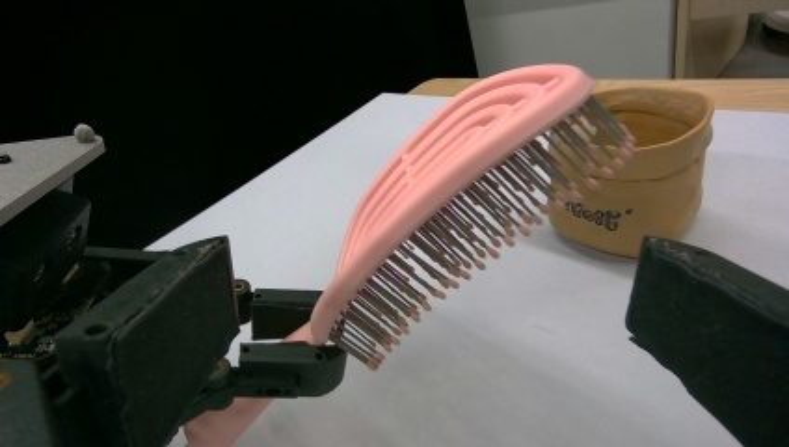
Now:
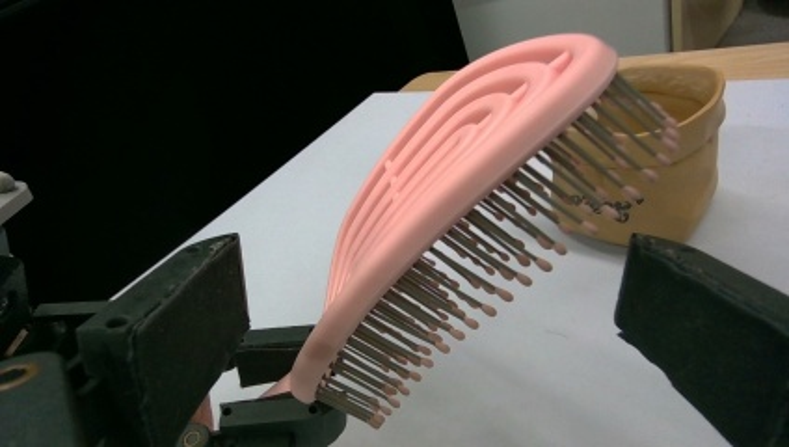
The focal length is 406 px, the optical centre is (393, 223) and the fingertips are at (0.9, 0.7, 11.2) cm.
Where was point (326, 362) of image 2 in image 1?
[338, 310]
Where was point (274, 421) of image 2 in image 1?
[285, 361]
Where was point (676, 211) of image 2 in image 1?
[662, 224]
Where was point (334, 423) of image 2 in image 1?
[334, 370]
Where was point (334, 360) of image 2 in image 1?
[344, 309]
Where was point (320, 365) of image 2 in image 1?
[333, 313]
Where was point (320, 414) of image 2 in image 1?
[325, 360]
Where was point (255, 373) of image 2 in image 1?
[268, 328]
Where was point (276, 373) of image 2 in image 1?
[286, 330]
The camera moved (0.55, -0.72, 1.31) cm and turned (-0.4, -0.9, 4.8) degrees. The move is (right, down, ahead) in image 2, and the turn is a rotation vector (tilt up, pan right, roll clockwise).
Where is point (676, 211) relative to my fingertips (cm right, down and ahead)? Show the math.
Match in image 1: (662, 224)
Lens distortion: small
Corrected for the turn = (662, 224) rotated by (0.4, 0.9, -4.8) degrees = (670, 198)
Shift in y = 198 - 211 = -13 px
Pixels from centre = 198 - 223 = -25 px
Depth = (focal length * move down - pixels from centre * move ahead) / shift = (406 * (-0.72) - (-25) * 1.31) / (-13) = (-292.32 - (-32.75)) / (-13) = -259.57 / (-13) = 20.0 cm
Right of the camera = (x - centre x) * depth / focal length = (676 - 393) * 20.0 / 406 = 13.9 cm
Down from the camera = (y - centre y) * depth / focal length = (211 - 223) * 20.0 / 406 = -0.6 cm
Offset = (right, down, depth) - fingertips = (13.9, -0.6, 20.0) - (0.9, 0.7, 11.2) = (13.0, -1.3, 8.8) cm
If I closed now, would that point be between the fingertips? no
